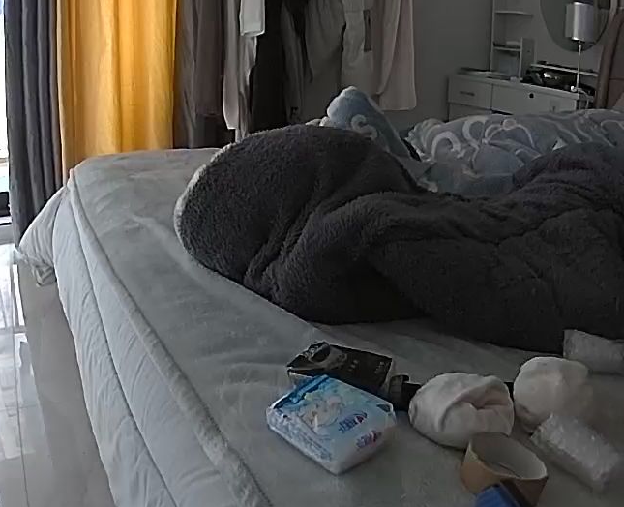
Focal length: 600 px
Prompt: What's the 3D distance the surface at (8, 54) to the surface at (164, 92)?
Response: roughly 590 mm

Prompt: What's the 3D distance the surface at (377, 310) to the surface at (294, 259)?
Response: roughly 100 mm

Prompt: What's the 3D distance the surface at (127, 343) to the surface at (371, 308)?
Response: roughly 250 mm

